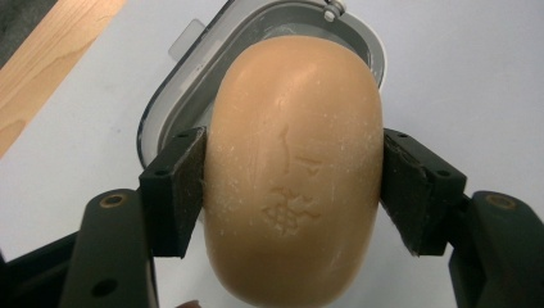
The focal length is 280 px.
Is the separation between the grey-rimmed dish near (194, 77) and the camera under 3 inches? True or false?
false
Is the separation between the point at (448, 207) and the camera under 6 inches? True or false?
true
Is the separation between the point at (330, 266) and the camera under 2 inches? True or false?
false
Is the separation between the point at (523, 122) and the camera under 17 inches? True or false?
true
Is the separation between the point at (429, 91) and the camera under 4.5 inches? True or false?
false
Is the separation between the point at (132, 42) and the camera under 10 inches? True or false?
true
